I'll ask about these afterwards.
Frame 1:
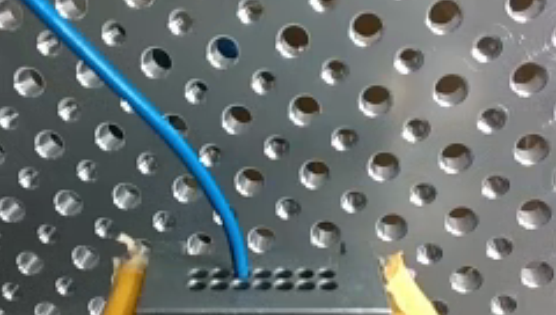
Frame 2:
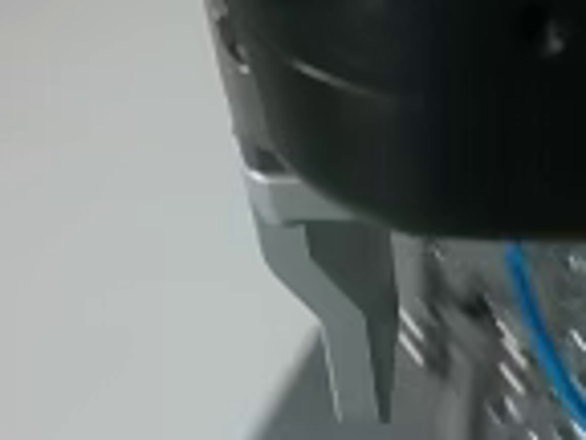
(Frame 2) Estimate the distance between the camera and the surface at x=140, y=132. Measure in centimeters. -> about 46.2 centimeters
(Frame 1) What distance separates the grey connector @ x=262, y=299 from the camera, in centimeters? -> about 12.1 centimeters
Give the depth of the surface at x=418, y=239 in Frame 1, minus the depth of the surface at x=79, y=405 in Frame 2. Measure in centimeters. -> -16.0 centimeters
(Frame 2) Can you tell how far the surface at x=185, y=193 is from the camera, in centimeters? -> about 43.8 centimeters
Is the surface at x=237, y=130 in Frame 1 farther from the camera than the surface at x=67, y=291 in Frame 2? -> no
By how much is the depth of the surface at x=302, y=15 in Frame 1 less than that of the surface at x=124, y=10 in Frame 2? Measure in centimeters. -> 32.8 centimeters
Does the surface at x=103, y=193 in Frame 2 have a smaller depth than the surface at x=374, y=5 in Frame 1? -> no
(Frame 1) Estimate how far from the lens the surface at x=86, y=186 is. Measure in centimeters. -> about 21.8 centimeters
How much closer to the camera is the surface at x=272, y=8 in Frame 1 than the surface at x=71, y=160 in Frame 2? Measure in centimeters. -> 26.1 centimeters
